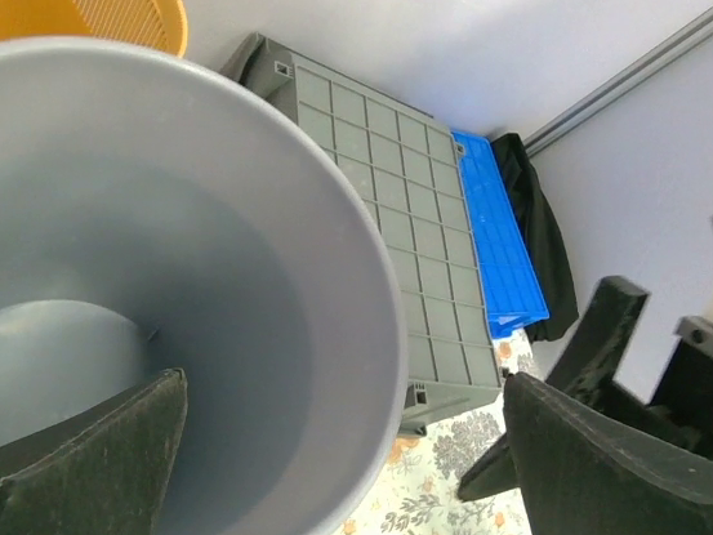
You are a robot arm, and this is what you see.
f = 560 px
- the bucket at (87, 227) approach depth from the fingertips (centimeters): 19.4
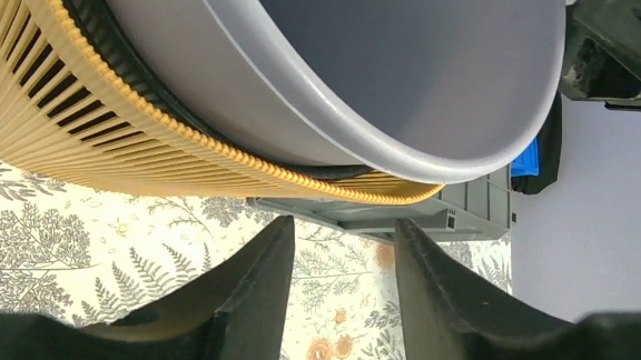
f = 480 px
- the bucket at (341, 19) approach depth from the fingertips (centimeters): 18.6
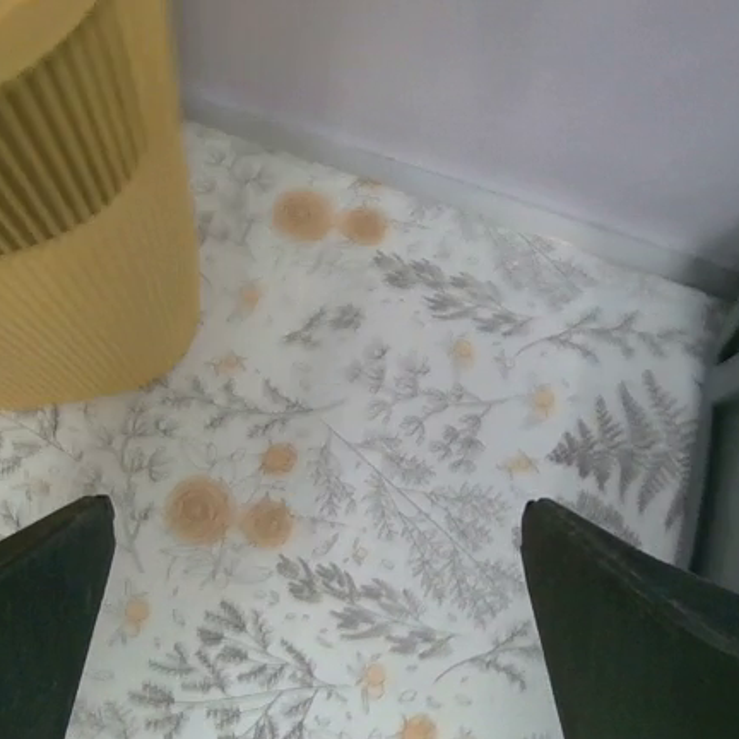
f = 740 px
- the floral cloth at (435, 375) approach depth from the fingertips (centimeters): 23.5
